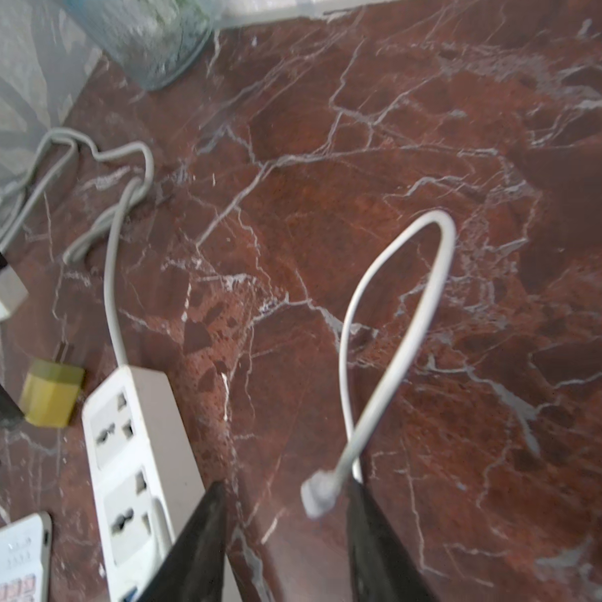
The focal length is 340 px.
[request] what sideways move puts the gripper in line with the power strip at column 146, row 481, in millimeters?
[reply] 74mm left
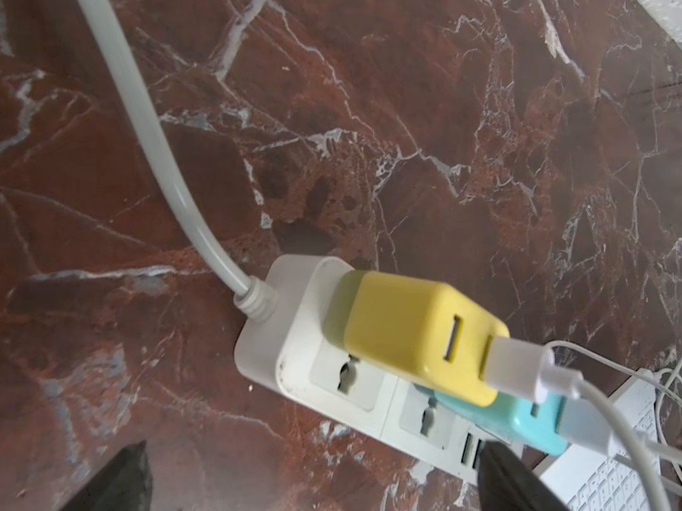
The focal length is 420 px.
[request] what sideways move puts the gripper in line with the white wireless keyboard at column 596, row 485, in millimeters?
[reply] 218mm right
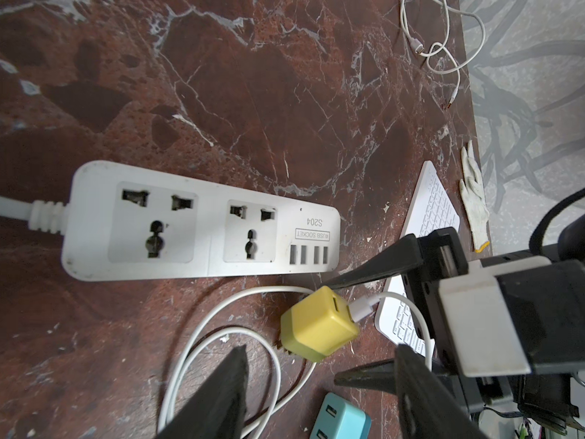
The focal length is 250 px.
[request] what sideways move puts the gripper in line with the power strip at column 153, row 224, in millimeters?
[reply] 81mm left
